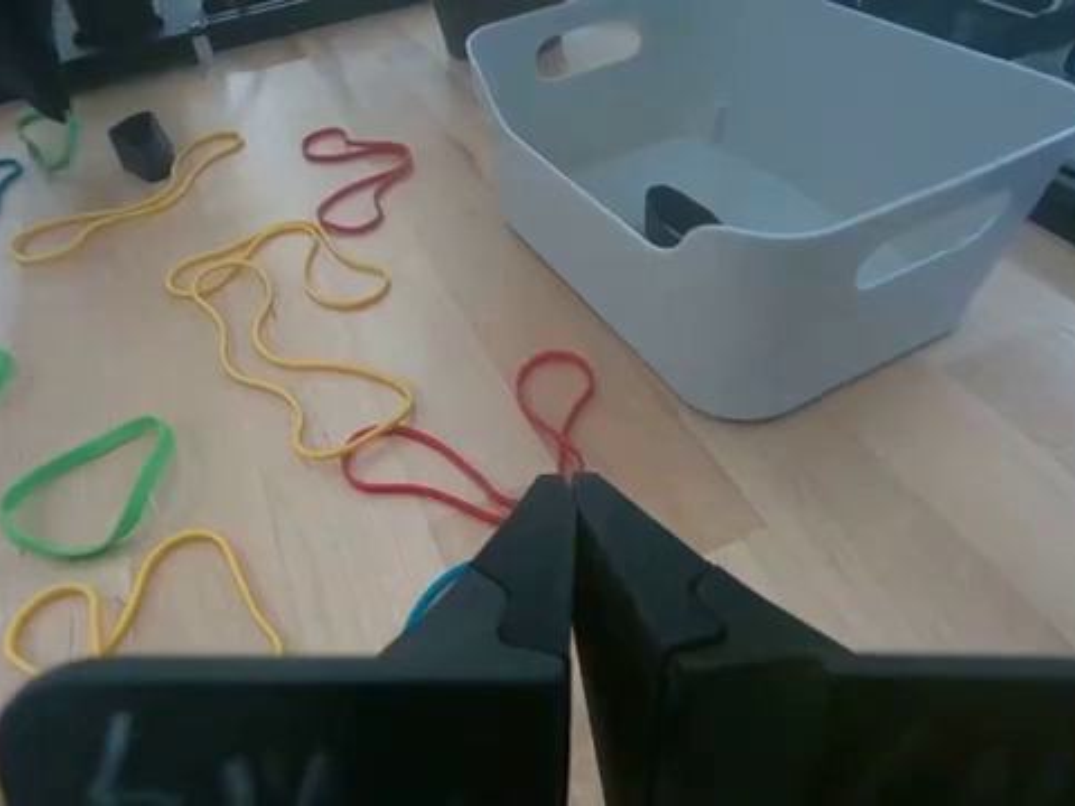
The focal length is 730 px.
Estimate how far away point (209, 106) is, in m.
0.49
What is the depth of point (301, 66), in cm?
52.4
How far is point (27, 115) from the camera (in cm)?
50.8
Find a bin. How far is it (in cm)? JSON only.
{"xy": [793, 182], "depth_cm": 33.9}
